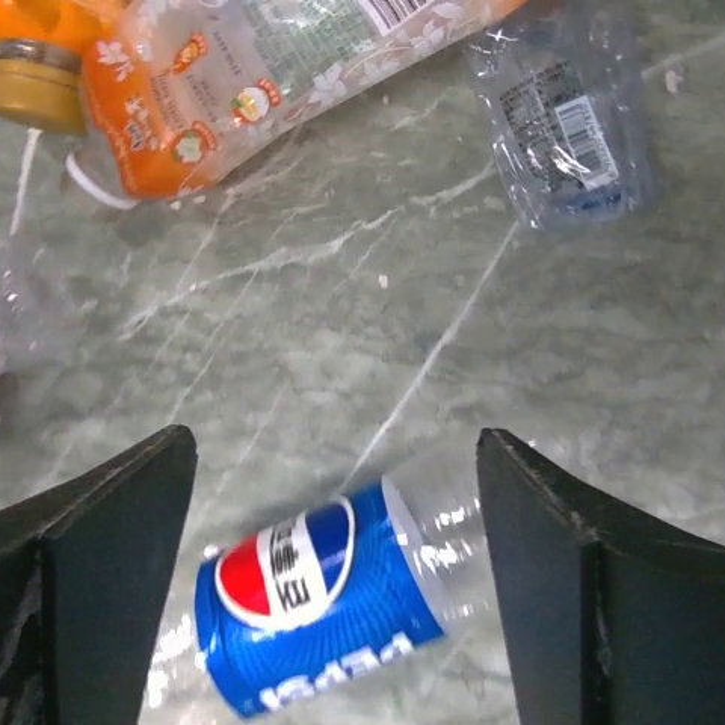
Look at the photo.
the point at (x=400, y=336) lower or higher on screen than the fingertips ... higher
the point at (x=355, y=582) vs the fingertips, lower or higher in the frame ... lower
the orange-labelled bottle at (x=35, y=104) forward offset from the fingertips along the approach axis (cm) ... 15
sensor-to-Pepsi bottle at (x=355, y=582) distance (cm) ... 21
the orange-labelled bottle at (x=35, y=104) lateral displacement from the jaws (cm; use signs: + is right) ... -12
